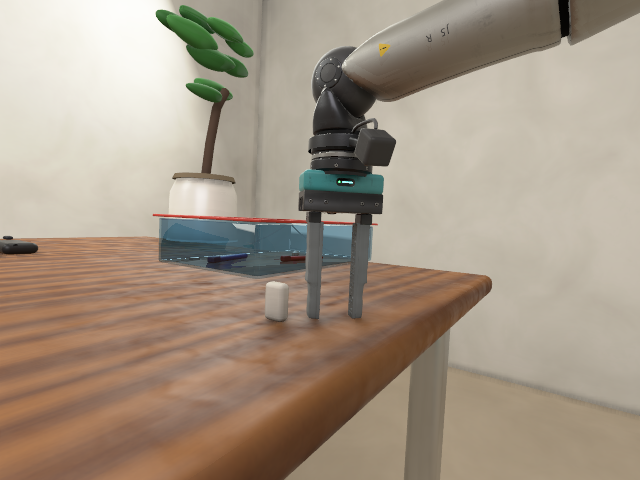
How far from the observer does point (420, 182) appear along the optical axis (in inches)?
86.85

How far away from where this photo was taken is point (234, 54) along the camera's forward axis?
8.797 feet

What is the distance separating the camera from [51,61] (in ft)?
5.715

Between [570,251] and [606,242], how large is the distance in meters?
0.149

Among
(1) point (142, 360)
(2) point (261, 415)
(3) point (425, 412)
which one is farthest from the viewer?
(3) point (425, 412)

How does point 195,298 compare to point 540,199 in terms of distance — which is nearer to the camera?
point 195,298

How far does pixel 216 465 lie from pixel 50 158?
212.3 cm

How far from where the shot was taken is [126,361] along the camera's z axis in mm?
243

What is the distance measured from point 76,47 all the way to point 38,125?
45.9 centimetres

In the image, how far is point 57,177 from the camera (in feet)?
5.893

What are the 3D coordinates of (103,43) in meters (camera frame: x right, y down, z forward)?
(-1.166, -1.059, 1.929)

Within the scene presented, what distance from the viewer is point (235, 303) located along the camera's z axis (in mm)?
417

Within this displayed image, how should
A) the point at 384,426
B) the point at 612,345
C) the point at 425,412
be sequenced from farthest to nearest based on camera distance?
the point at 612,345, the point at 384,426, the point at 425,412

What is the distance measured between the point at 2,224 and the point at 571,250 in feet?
8.901

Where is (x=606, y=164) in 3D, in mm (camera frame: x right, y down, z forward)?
(1367, -360, 1709)

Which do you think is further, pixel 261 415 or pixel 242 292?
pixel 242 292

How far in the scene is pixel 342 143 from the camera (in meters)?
0.334

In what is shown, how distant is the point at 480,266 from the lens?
2027mm

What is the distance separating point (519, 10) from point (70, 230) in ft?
7.085

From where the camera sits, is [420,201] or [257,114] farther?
[257,114]

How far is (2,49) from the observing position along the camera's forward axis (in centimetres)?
158.9

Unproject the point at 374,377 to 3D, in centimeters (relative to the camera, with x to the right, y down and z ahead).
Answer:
(4.1, 10.3, 26.9)

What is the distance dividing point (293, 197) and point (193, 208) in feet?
4.970
